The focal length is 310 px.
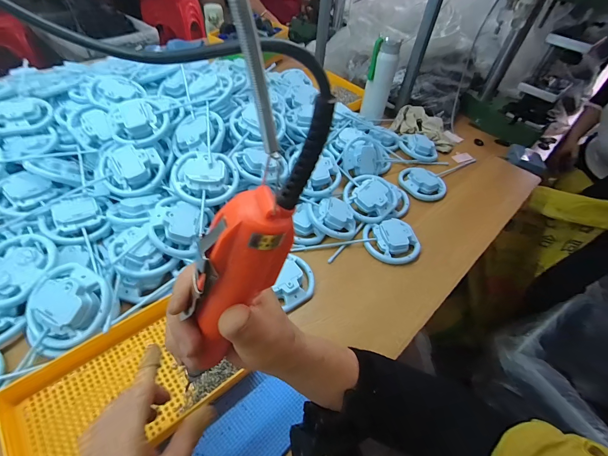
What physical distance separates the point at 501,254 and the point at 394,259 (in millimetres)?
720

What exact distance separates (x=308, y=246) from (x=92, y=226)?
1.177 ft

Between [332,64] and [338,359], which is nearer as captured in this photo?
[338,359]

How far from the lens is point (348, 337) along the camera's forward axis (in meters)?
0.466

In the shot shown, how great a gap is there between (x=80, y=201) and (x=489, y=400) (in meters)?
1.147

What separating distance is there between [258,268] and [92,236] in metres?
0.448

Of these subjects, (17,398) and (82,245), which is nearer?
(17,398)

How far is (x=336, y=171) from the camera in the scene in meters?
0.595

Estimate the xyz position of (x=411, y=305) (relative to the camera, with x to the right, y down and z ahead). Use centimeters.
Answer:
(17.8, 12.9, 50.4)

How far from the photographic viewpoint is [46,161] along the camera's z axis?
527 mm

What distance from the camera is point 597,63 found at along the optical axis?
44.21 inches

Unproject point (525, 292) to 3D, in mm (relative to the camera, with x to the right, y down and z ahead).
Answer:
(754, 221, 1037)

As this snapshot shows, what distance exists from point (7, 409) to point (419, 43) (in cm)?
99.8

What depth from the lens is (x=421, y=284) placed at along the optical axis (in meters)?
0.529

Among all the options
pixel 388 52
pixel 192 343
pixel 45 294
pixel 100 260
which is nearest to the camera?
pixel 192 343

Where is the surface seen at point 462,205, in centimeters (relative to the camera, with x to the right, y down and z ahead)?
(35.4, -5.0, 68.1)

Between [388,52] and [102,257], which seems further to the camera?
[388,52]

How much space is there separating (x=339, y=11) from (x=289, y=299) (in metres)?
1.365

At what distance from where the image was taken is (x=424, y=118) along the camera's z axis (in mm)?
848

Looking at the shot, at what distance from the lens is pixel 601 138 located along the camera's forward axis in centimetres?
103.7

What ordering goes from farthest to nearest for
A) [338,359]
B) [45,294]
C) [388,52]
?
[388,52], [45,294], [338,359]

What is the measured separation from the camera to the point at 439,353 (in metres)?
1.150

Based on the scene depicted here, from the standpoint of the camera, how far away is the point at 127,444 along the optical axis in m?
0.236
